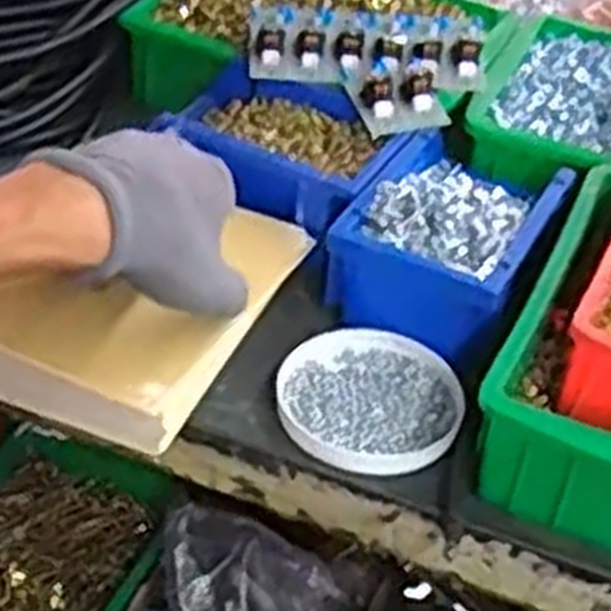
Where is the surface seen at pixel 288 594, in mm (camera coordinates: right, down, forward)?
(-13, 221, 885)

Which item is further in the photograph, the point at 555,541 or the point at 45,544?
the point at 45,544

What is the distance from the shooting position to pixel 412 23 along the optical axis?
80.0 cm

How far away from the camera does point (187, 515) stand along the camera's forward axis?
2.975ft

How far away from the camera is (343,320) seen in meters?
0.68

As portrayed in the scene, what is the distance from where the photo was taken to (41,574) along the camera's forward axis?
0.97m

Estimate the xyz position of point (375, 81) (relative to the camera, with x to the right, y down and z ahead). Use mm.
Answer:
(43, -139, 729)

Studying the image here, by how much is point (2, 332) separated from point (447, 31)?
0.38m

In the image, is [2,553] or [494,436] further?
[2,553]

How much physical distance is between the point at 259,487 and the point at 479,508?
0.373 ft

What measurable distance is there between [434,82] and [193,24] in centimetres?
18.4

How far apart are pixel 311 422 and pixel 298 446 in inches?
0.84

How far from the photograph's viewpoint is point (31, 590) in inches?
37.77

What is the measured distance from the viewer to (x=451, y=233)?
0.65 meters

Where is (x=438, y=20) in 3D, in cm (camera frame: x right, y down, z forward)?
(9.1, -19.7, 81.2)

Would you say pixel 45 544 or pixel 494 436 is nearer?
pixel 494 436

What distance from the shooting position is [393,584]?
959 mm

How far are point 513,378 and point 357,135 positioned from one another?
23.7 cm

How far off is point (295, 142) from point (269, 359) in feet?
0.54

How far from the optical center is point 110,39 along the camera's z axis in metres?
0.82

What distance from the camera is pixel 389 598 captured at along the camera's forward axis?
953 mm
